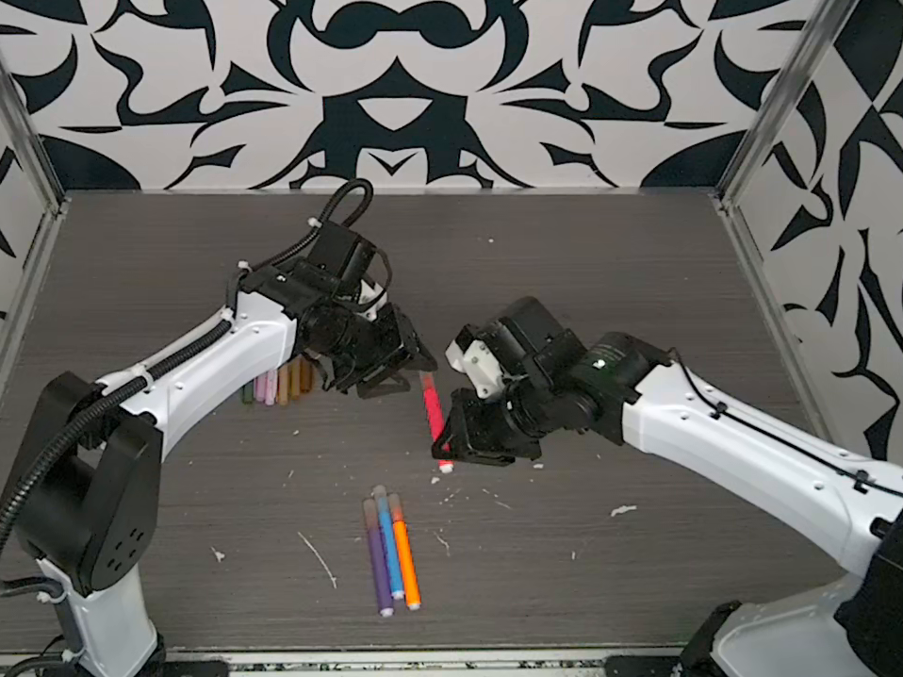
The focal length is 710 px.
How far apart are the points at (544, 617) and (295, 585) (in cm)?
28.6
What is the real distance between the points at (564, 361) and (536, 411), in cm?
5.7
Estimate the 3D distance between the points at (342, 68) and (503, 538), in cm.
70.3
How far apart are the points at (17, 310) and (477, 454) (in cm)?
80.6
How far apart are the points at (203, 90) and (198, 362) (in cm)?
68.9
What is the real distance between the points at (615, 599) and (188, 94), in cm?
92.2
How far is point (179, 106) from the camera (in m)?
1.141
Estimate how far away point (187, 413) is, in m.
0.537
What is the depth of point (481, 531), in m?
0.875
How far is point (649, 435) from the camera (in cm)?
55.0
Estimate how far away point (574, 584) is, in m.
0.842
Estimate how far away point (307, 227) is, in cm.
73.0
